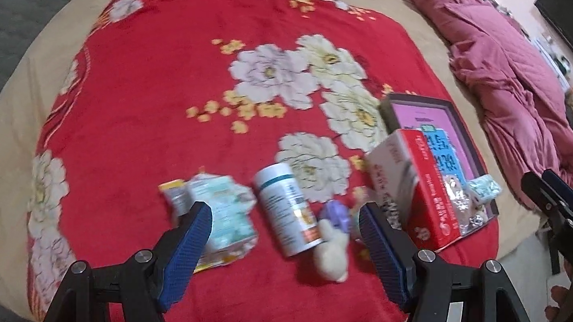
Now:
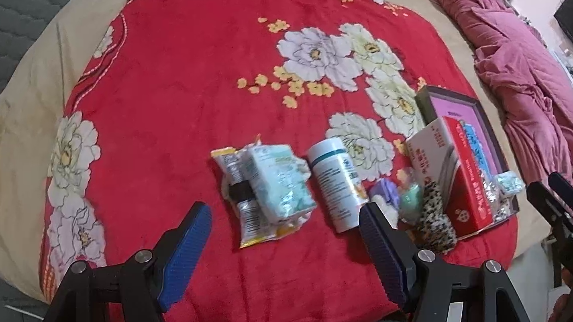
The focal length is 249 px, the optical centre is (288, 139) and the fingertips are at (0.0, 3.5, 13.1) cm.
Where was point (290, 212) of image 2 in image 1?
[225, 243]
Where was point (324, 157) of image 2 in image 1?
[269, 183]
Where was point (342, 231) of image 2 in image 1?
[290, 255]
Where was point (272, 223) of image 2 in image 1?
[212, 253]
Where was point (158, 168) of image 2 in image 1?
[117, 202]
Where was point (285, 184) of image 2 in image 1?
[220, 217]
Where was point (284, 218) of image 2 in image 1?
[221, 249]
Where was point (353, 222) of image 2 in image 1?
[301, 246]
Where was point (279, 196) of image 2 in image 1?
[215, 228]
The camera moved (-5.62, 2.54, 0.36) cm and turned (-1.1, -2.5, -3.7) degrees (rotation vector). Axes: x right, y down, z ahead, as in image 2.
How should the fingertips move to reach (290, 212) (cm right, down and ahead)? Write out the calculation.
Match in image 1: (225, 243)
Lens distortion: too large to triangulate
Estimated depth ≈ 21.2 cm
Right of the camera ≈ 0.2 cm
Down from the camera ≈ 6.4 cm
Offset = (right, down, depth) - fingertips = (0.2, 6.4, 21.2) - (0.0, 3.5, 13.1) = (0.2, 2.9, 8.1) cm
Between the fingers? no
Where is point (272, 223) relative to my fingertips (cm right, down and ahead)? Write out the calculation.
Match in image 1: (212, 253)
Lens distortion: too large to triangulate
Estimated depth ≈ 21.4 cm
Right of the camera ≈ -1.4 cm
Down from the camera ≈ 7.5 cm
Offset = (right, down, depth) - fingertips = (-1.4, 7.5, 21.4) - (0.0, 3.5, 13.1) = (-1.4, 4.0, 8.3) cm
Between the fingers? no
